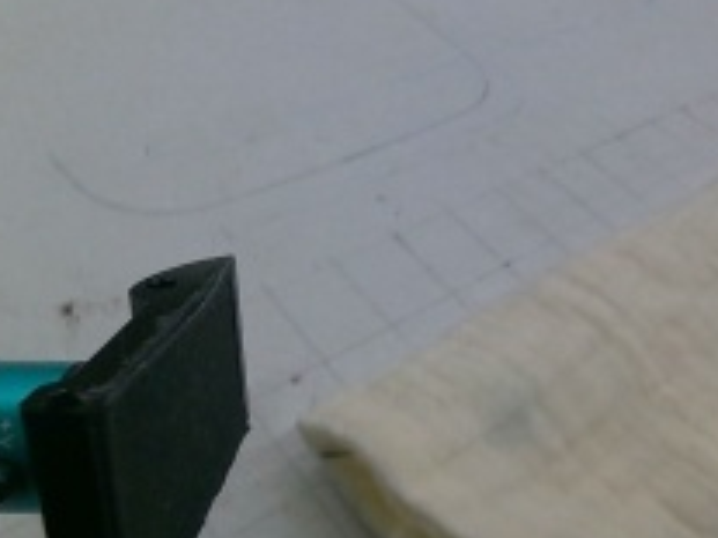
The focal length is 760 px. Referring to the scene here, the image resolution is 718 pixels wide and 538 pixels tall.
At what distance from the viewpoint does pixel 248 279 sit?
0.19 m

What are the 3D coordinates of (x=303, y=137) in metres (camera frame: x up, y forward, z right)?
(0.040, 0.230, -0.016)

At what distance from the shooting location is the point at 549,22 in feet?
0.99

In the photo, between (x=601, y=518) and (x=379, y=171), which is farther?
(x=379, y=171)

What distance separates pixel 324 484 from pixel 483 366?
4.0cm

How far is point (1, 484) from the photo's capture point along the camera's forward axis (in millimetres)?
75

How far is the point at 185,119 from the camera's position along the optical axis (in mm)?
229

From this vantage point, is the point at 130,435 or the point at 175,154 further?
the point at 175,154

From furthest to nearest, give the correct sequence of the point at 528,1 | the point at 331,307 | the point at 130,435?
the point at 528,1
the point at 331,307
the point at 130,435

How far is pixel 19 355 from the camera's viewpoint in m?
0.17

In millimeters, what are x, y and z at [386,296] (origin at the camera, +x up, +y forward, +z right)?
(-7, 189, 7)

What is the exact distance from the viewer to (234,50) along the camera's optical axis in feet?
0.84

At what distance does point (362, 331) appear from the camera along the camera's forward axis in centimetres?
18.1

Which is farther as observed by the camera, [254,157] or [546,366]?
[254,157]

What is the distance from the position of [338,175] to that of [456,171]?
0.04 m

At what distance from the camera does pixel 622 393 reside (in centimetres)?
15.1

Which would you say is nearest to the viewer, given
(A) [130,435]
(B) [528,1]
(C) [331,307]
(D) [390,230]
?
(A) [130,435]

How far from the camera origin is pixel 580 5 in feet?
1.04

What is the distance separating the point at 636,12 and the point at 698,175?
0.11 metres

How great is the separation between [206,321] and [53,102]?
0.529ft

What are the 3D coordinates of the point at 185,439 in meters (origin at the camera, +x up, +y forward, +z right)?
(-0.018, 0.083, -0.018)

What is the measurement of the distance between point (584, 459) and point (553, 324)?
3.2 centimetres
